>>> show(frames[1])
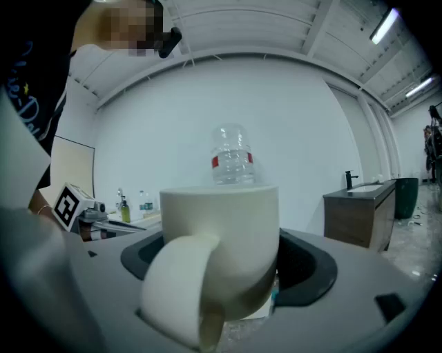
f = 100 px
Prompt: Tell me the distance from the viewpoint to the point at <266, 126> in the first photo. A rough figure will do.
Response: 843 mm

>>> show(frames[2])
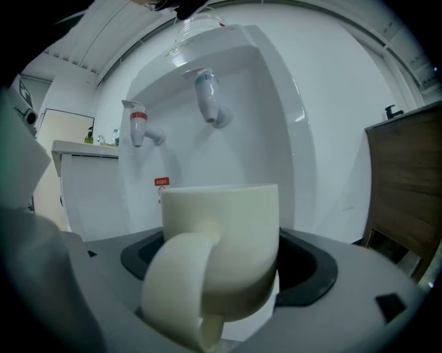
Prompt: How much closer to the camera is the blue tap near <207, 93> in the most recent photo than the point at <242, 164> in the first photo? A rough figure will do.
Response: 449 mm

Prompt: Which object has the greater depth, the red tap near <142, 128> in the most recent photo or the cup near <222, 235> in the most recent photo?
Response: the red tap

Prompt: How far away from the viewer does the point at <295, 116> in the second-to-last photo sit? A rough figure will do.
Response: 838 mm

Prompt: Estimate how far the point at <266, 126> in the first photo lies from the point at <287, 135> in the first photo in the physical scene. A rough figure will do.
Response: 212 mm

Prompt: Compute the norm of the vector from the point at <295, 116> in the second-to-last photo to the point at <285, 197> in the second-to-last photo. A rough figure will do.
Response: 811 mm

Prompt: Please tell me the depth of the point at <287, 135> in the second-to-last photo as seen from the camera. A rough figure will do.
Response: 819 mm

